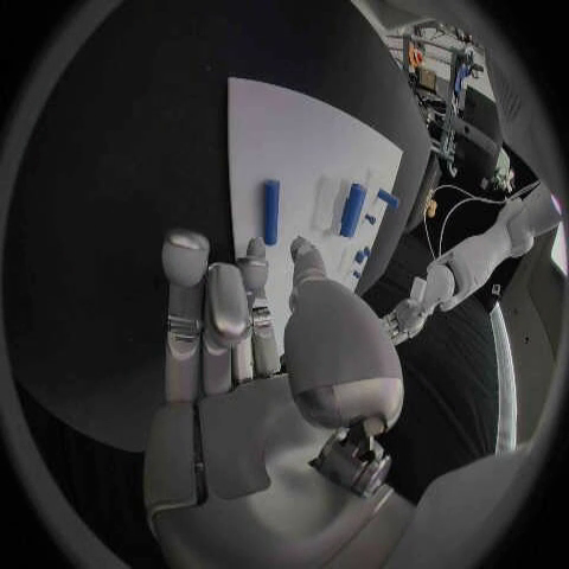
Find the depth of the spot at pixel (414, 242).
(A) 198.8 cm (B) 323.3 cm (C) 122.3 cm
(A) 198.8 cm
Depth-wise, which is further back, the spot at pixel (244, 248) or the spot at pixel (193, 145)?
(A) the spot at pixel (193, 145) (B) the spot at pixel (244, 248)
(B) the spot at pixel (244, 248)
By what amount is the spot at pixel (334, 185) deeper than the spot at pixel (222, 129)?
(A) 9.3 cm (B) 17.5 cm
(A) 9.3 cm
